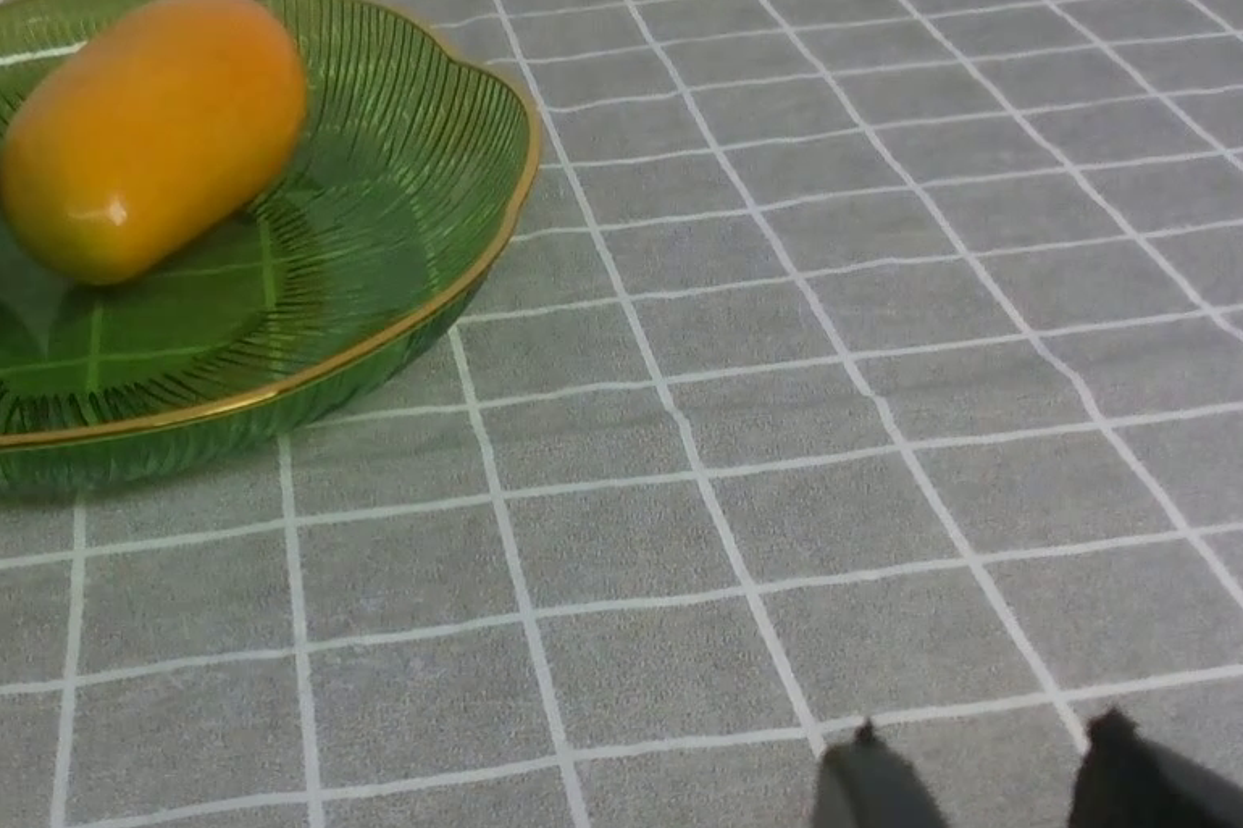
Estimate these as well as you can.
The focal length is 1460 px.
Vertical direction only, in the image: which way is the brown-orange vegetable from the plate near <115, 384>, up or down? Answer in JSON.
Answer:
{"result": "up"}
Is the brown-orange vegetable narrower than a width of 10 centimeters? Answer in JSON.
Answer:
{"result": true}
